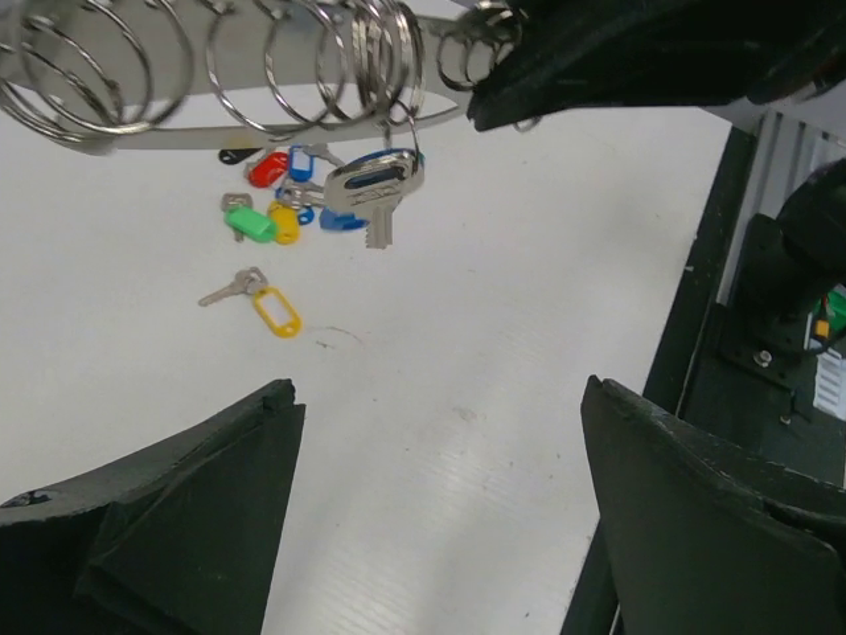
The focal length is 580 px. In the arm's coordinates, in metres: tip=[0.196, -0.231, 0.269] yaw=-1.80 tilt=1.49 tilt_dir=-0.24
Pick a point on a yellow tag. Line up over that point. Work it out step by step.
Yellow tag: at (287, 330)
Going straight down, the gripper lands at: (389, 584)
Offset right in the picture ≈ -0.089 m
Offset up in the picture ≈ 0.174 m
Picture right, in the arm's axes = (cos(yaw), sin(yaw)) = (cos(-1.80), sin(-1.80)) = (-0.227, -0.974)
Picture up, in the arm's axes = (-sin(yaw), cos(yaw)) = (0.974, -0.227)
Move = offset right · picture right + offset up · picture up = -0.089 · (-0.227, -0.974) + 0.174 · (0.974, -0.227) = (0.190, 0.047) m
New position = tip + move = (0.196, -0.231) + (0.190, 0.047) = (0.386, -0.184) m
Length of the move = √(0.190² + 0.047²) = 0.196 m
Lined up to begin with (within 0.02 m)? 0.196 ≥ 0.02, so no
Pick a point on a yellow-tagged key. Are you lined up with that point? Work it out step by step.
Yellow-tagged key: at (283, 214)
Going straight down, the gripper lands at: (389, 584)
Offset right in the picture ≈ -0.110 m
Offset up in the picture ≈ 0.283 m
Picture right, in the arm's axes = (cos(yaw), sin(yaw)) = (cos(-1.80), sin(-1.80)) = (-0.227, -0.974)
Picture up, in the arm's axes = (-sin(yaw), cos(yaw)) = (0.974, -0.227)
Move = offset right · picture right + offset up · picture up = -0.110 · (-0.227, -0.974) + 0.283 · (0.974, -0.227) = (0.301, 0.043) m
New position = tip + move = (0.196, -0.231) + (0.301, 0.043) = (0.497, -0.188) m
Length of the move = √(0.301² + 0.043²) = 0.304 m
Lined up (within 0.02 m)? 0.304 ≥ 0.02, so no
